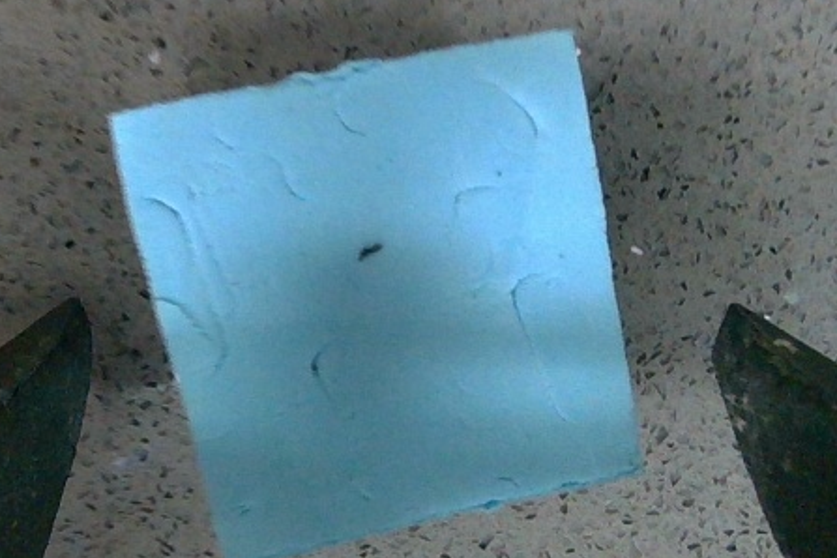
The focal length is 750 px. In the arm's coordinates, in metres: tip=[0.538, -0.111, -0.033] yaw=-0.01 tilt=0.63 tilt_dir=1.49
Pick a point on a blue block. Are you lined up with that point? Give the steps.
Blue block: pixel (377, 285)
Going straight down, the gripper lands at: (403, 330)
Gap right in the image: about -0.005 m
Gap up in the image: about 0.006 m
Image right, in the arm's axes = (cos(yaw), sin(yaw)) = (cos(-0.01), sin(-0.01)) = (1.000, -0.010)
Image up, in the arm's axes = (-sin(yaw), cos(yaw)) = (0.010, 1.000)
Move = gap right * image right + gap up * image up = -0.005 * (1.000, -0.010) + 0.006 * (0.010, 1.000) = (-0.005, 0.006) m
New position = tip + move = (0.538, -0.111) + (-0.005, 0.006) = (0.533, -0.105) m
Length of the move = sqrt((-0.005)^2 + 0.006^2) = 0.008 m
Lined up (within 0.02 m)? 0.008 < 0.02, so yes
